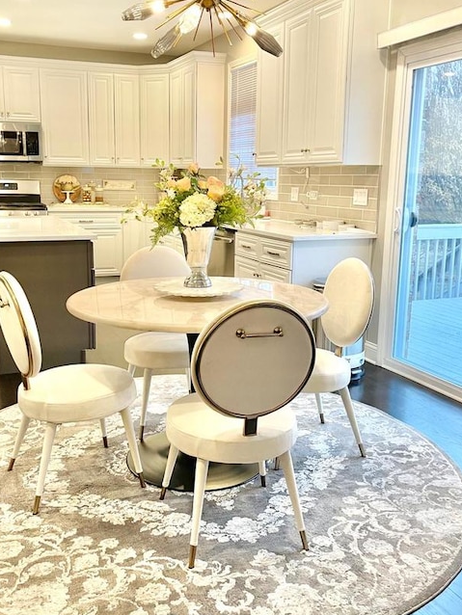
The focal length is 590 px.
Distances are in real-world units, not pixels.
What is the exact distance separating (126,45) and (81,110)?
0.94 m

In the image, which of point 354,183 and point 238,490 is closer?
point 238,490

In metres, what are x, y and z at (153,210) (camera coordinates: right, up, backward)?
(-0.35, 0.43, -2.60)

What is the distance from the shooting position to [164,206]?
2557 mm

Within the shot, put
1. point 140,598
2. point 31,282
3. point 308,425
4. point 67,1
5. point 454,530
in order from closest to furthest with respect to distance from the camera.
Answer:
point 140,598, point 454,530, point 308,425, point 31,282, point 67,1

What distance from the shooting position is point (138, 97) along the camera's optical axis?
7.08 metres

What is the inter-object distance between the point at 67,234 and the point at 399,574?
9.36 ft

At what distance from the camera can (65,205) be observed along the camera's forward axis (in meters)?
6.84

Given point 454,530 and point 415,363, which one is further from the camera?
point 415,363

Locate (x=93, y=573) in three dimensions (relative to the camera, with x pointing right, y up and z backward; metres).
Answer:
(-0.46, -0.89, -1.98)

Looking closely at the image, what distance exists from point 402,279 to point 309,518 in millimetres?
2218

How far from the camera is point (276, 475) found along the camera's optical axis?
2.72 metres

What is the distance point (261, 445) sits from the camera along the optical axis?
2.01 m

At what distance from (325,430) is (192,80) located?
14.6 feet

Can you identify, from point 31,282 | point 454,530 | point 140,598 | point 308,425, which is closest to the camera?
point 140,598

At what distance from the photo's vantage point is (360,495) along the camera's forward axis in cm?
254

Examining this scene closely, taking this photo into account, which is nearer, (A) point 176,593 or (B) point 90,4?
(A) point 176,593

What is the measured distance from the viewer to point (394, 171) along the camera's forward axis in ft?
13.2

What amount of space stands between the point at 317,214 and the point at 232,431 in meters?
3.11

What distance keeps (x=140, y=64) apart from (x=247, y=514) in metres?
6.31

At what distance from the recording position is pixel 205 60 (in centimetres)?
617

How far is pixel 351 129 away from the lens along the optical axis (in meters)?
3.99

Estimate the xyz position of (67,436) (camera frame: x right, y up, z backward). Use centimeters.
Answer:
(-85, -67, -304)
